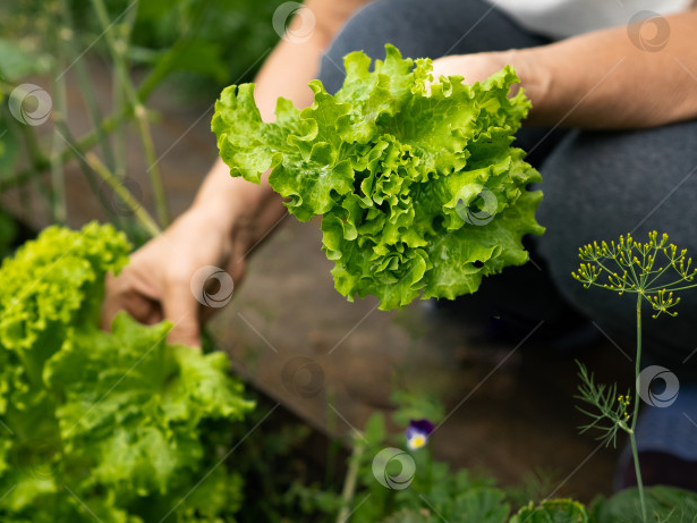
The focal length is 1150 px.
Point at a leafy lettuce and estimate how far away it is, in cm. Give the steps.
Position in the image: (396, 175)
Edges: (214, 116), (541, 227)
Size in pixels = √((541 − 214)² + (227 − 116)²) = 345 px
Physical size ≈ 23.0 cm
Depth = focal length × physical size ÷ size in pixels = 1150 × 23.0 ÷ 345 = 76.7 cm
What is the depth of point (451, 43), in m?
1.074
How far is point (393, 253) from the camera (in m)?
0.767
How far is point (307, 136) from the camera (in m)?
0.762
